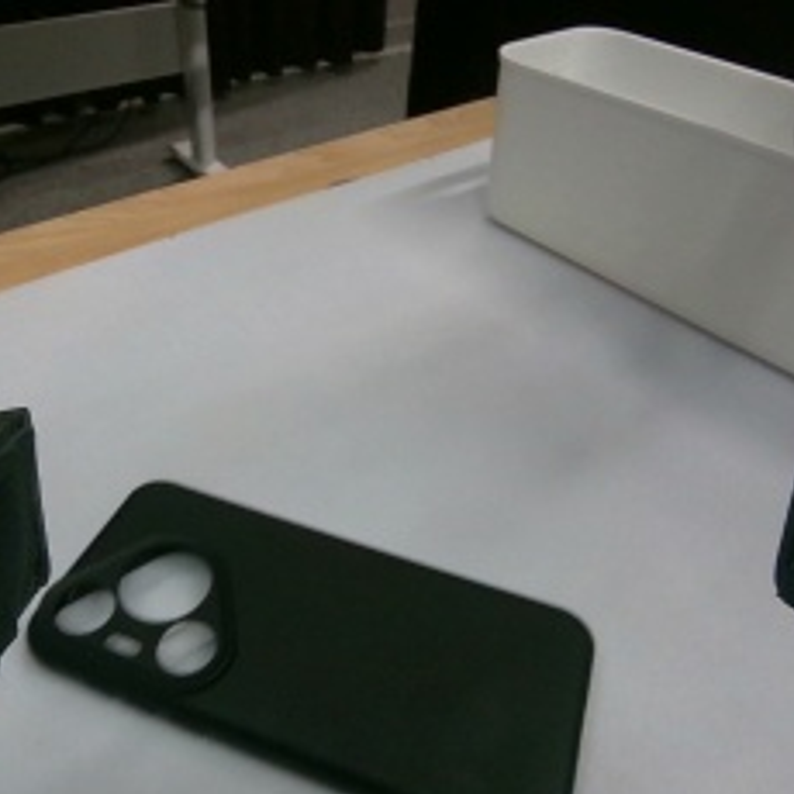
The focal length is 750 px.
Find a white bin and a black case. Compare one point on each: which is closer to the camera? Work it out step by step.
White bin: pixel (730, 191), depth ≈ 32.7 cm
Black case: pixel (336, 667), depth ≈ 21.9 cm
Depths: 21.9 < 32.7
Closer to the camera: black case
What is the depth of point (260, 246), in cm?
41.8
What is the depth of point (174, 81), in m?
2.155
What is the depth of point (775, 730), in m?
0.222
